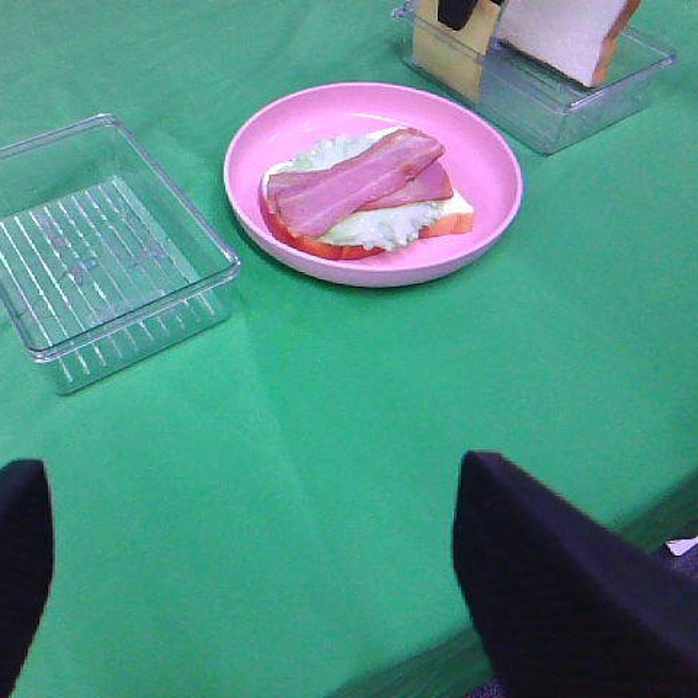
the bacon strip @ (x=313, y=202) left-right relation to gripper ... right
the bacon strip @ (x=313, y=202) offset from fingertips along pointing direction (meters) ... 0.389
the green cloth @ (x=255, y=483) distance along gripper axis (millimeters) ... 233
